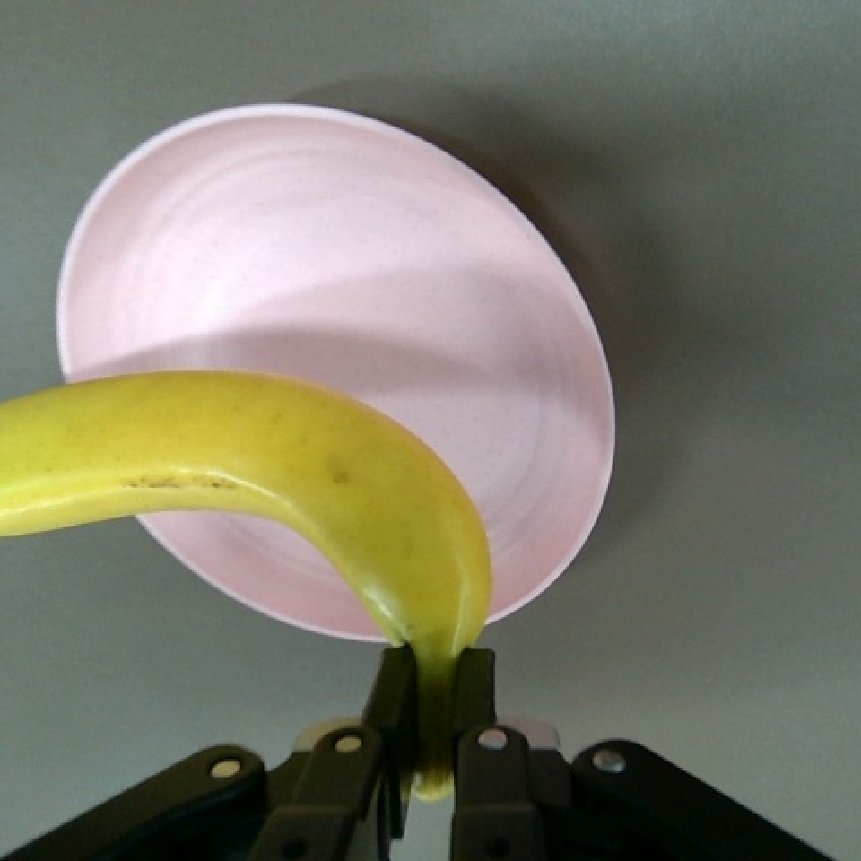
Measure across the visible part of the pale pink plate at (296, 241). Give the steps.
Physical size ≈ 18.0 cm
Edges: (106, 179), (610, 466)
Size in pixels = √((610 - 106)² + (466 - 179)²) = 580 px
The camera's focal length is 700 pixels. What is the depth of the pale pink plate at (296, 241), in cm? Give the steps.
Distance from the camera = focal length · physical size / size in pixels = 700 · 18.0 / 580 = 21.7 cm
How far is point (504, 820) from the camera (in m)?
0.089
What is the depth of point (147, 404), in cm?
16.4
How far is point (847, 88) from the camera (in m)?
0.184
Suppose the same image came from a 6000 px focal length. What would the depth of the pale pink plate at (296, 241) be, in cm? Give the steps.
Distance from the camera = focal length · physical size / size in pixels = 6000 · 18.0 / 580 = 186.2 cm
